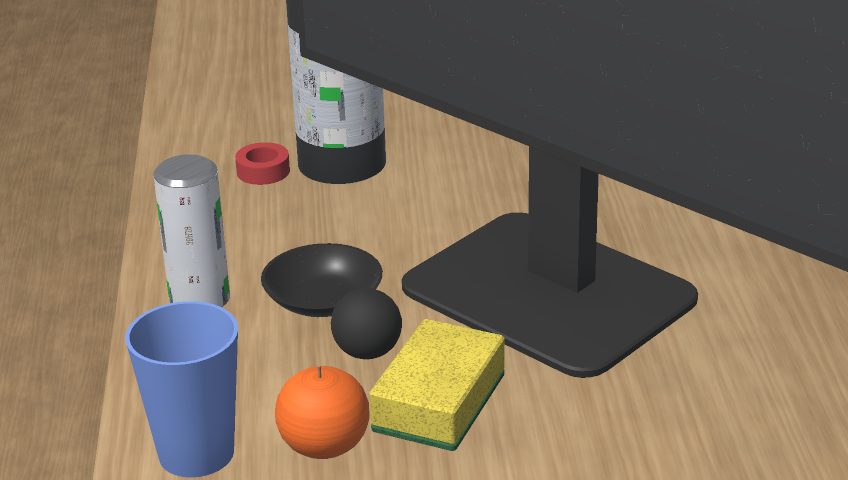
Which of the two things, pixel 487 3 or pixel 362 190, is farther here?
pixel 362 190

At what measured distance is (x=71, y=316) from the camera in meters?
2.937

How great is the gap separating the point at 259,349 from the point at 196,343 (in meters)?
0.134

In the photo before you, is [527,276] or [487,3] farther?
[527,276]

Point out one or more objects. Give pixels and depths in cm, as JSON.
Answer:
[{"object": "sponge", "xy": [437, 384], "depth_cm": 129.9}, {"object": "bowl", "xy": [319, 277], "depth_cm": 149.6}]

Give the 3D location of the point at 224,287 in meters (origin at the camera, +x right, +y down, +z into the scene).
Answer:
(-0.172, 0.041, 1.457)

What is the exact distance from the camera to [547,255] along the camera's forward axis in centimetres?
146.2

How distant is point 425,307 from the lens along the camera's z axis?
146.0cm

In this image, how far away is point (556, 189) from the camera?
55.95 inches

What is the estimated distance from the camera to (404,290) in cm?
147.4

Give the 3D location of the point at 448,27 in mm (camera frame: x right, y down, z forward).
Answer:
(21, -178, 1417)

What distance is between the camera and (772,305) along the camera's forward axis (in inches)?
57.06

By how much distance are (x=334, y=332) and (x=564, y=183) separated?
229mm

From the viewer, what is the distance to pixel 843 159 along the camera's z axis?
119.4 cm

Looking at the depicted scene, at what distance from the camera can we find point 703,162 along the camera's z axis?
1.284 meters

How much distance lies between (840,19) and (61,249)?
2204 mm

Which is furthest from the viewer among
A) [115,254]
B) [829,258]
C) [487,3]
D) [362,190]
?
[115,254]

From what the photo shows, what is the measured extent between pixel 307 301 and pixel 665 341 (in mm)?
309
